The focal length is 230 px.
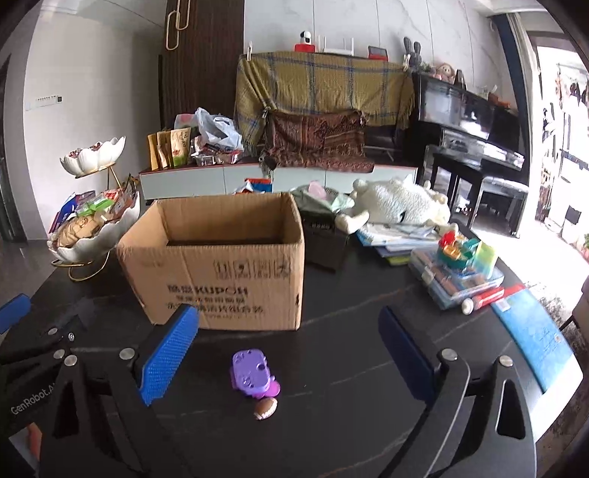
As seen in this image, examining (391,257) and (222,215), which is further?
(391,257)

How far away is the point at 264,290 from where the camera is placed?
26.5 centimetres

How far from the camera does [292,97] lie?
1352 mm

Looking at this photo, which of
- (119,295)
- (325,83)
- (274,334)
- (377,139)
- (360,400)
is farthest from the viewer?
(377,139)

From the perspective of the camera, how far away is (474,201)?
4.387 ft

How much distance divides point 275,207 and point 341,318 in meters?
0.202

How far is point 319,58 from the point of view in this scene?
120.5 centimetres

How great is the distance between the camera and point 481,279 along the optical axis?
33.8cm

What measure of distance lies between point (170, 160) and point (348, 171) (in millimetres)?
1230

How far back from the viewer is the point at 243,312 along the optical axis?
0.941 feet

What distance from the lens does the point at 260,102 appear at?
135.0cm

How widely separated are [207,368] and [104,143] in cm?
52.1

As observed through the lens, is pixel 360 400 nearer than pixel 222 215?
Yes

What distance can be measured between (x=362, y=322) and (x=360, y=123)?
1.503 m

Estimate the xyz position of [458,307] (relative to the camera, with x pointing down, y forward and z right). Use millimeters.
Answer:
(126, 334, 307)

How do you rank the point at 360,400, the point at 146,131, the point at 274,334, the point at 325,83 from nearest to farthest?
the point at 360,400 → the point at 274,334 → the point at 325,83 → the point at 146,131

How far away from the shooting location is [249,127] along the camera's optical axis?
142.8 cm

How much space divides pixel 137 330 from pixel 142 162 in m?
3.465

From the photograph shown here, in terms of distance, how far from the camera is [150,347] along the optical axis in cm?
6.9

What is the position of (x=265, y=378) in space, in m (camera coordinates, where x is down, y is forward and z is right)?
(0.159, 0.225, -0.032)

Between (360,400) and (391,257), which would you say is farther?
(391,257)

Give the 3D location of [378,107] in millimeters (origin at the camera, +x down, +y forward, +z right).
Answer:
(-942, 1380, 607)

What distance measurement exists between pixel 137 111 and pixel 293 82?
2.669 m
